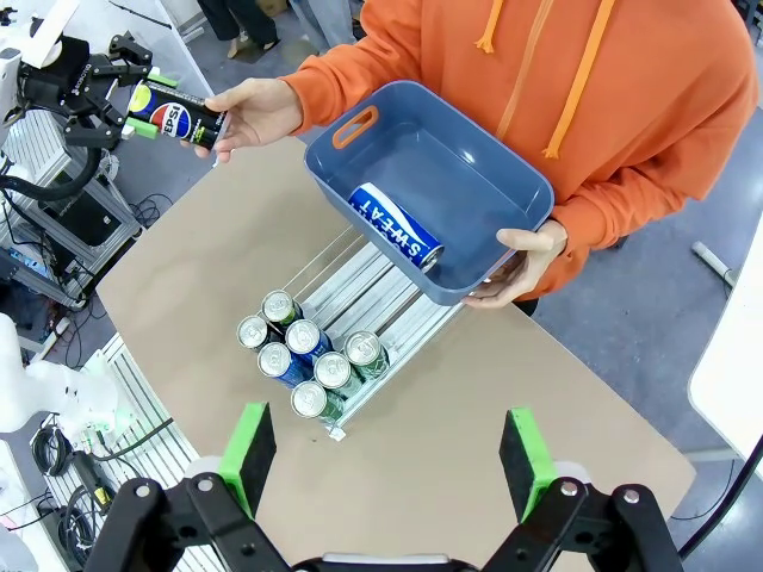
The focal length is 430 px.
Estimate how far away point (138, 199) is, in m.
2.081
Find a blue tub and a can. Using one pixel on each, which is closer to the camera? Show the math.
Blue tub: at (403, 142), depth ≈ 62.0 cm
Can: at (401, 229), depth ≈ 51.3 cm
Depths: 51.3 < 62.0
Closer: can
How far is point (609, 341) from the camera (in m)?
1.557
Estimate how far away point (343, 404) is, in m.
0.683
